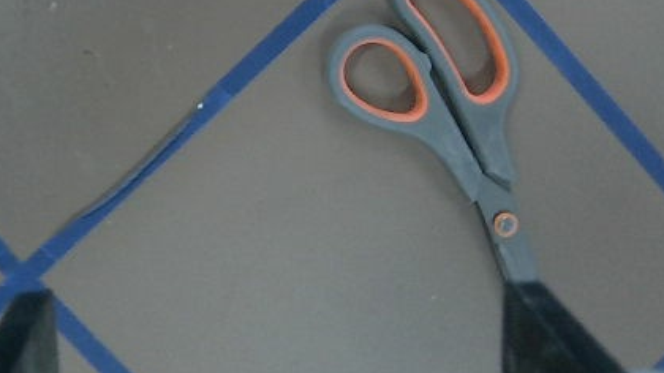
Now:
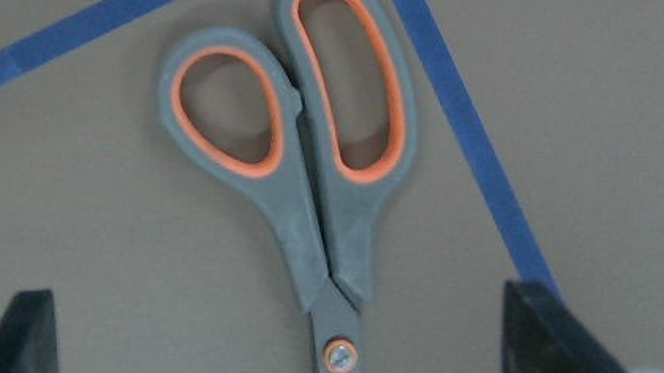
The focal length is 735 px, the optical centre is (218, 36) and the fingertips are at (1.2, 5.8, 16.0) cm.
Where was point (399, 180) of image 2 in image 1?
[512, 93]
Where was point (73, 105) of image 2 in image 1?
[273, 109]
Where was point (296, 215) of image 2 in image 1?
[448, 137]
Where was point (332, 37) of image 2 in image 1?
[436, 8]
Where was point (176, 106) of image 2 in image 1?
[345, 89]
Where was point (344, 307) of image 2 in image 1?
[499, 190]
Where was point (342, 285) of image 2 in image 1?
[493, 176]
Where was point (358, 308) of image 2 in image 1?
[508, 188]
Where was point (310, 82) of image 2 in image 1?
[432, 45]
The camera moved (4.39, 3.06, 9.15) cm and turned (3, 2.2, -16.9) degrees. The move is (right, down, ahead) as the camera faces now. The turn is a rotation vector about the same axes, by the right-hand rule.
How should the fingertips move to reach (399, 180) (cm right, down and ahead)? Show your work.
Same point in image 1: (512, 93)
Lens distortion: small
With the camera's turn undone = (512, 93) rotated by (-3, -2.2, 16.9) degrees = (448, 209)
Parallax in x = 448 - 399 = 49 px
Pixels from centre = 448 - 218 = 230 px
Depth = (focal length * move right - pixels from centre * move ahead) / parallax = (735 * 4.39 - 230 * 9.15) / 49 = (3226.65 - 2104.5) / 49 = 1122.15 / 49 = 22.9 cm
Right of the camera = (x - centre x) * depth / focal length = (399 - 218) * 22.9 / 735 = 5.6 cm
Down from the camera = (y - centre y) * depth / focal length = (180 - 36) * 22.9 / 735 = 4.5 cm
Offset = (right, down, depth) - fingertips = (5.6, 4.5, 22.9) - (1.2, 5.8, 16.0) = (4.4, -1.3, 6.9) cm
Would the fingertips close on that exact spot? no
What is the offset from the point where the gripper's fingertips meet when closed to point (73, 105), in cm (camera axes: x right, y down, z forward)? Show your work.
Same point in image 1: (273, 109)
Lens distortion: small
With the camera's turn undone = (273, 109) rotated by (-3, -2.2, 16.9) degrees = (216, 156)
Parallax in x = 216 - 73 = 143 px
Pixels from centre = 216 - 218 = -2 px
Depth = (focal length * move right - pixels from centre * move ahead) / parallax = (735 * 4.39 - (-2) * 9.15) / 143 = (3226.65 - (-18.3)) / 143 = 3244.95 / 143 = 22.7 cm
Right of the camera = (x - centre x) * depth / focal length = (73 - 218) * 22.7 / 735 = -4.5 cm
Down from the camera = (y - centre y) * depth / focal length = (105 - 36) * 22.7 / 735 = 2.1 cm
Offset = (right, down, depth) - fingertips = (-4.5, 2.1, 22.7) - (1.2, 5.8, 16.0) = (-5.7, -3.7, 6.7) cm
Would the fingertips close on that exact spot? no
